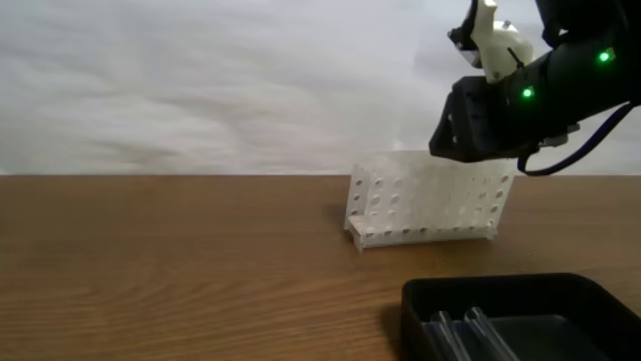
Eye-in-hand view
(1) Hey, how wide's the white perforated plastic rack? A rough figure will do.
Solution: 0.10 metres
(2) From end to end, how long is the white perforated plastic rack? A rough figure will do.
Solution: 0.19 metres
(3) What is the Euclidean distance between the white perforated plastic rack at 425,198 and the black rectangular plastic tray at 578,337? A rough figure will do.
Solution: 0.19 metres
